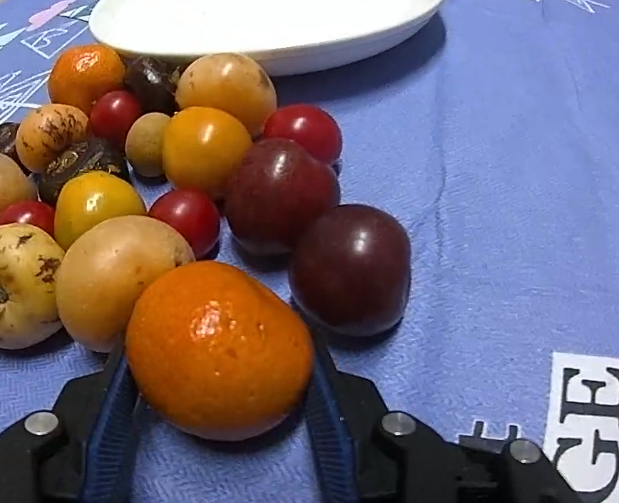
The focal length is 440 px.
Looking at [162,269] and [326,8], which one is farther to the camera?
[326,8]

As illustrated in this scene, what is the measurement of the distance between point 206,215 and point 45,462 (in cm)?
10.4

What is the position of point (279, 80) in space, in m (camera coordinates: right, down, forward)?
(-0.014, -0.096, 0.235)

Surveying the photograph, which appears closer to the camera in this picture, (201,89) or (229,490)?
(229,490)

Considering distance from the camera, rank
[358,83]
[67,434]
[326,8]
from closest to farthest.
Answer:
[67,434] < [358,83] < [326,8]

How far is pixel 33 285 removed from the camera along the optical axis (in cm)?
11.6

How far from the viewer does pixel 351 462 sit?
7.2 centimetres

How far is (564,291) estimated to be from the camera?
0.14 m

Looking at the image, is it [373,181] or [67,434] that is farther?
[373,181]

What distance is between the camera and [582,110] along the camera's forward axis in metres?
0.21

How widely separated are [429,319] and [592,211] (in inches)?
3.90

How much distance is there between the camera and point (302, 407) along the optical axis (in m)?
0.12

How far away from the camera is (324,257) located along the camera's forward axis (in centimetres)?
12.0

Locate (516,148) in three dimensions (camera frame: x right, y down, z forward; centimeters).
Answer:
(10.3, -4.8, 19.3)

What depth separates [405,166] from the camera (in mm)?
189

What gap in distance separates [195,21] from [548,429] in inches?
12.73

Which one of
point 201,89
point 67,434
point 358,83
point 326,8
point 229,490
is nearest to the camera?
point 67,434

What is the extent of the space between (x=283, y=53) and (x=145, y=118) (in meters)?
0.07

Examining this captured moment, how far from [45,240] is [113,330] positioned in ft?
0.13

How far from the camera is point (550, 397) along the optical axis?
121 mm

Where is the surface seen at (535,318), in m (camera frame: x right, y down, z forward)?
(0.081, 0.024, 0.139)

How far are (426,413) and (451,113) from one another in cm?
15.2

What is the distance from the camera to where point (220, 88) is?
0.17 meters
